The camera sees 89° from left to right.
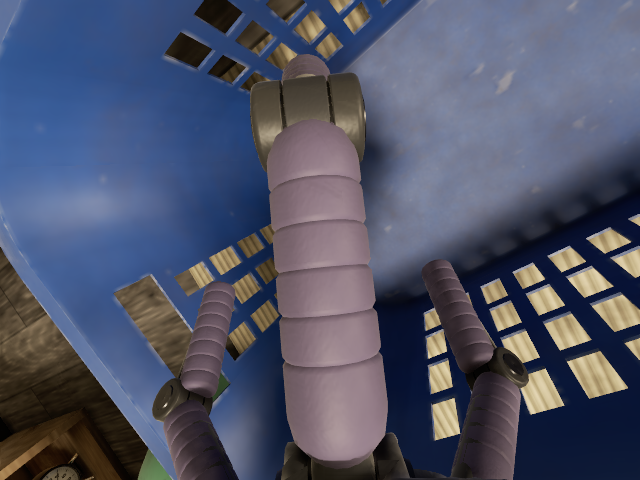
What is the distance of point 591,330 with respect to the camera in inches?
8.93

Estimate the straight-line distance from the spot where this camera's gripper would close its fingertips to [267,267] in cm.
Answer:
35.3

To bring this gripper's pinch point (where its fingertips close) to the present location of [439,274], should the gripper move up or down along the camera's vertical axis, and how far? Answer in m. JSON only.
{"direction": "down", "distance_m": 0.019}

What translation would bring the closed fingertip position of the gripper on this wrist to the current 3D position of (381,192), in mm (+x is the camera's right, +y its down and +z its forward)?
(72, -53, 255)

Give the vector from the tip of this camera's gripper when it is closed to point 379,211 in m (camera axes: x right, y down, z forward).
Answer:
(0.071, -0.031, 0.262)

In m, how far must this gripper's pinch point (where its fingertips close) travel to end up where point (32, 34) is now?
0.184

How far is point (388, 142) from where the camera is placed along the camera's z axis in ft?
1.213

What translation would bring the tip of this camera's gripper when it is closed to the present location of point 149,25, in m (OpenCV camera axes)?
(-0.104, -0.126, 0.064)

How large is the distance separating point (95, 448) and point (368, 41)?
38.75 inches

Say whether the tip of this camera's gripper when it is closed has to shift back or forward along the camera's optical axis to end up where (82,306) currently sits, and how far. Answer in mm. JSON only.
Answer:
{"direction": "forward", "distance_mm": 85}

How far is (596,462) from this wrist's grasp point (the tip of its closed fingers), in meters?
0.187

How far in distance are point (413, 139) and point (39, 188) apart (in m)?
0.333

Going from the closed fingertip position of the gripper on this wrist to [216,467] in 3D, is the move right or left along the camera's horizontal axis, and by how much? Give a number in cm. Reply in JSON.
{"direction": "left", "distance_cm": 2.9}

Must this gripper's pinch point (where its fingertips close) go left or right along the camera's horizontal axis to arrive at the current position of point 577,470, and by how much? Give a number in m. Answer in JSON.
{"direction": "right", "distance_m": 0.133}

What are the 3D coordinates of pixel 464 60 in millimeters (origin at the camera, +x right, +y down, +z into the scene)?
(144, -179, 325)

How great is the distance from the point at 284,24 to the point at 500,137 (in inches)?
9.26

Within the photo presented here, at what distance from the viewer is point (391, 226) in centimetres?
39.5

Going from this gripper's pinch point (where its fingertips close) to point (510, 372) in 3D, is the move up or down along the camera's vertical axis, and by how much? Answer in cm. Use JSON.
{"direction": "down", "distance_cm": 4.8}

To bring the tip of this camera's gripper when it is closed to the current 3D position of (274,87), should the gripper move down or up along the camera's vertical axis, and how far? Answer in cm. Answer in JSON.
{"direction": "up", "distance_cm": 1.8}

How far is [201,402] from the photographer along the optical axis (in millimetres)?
116
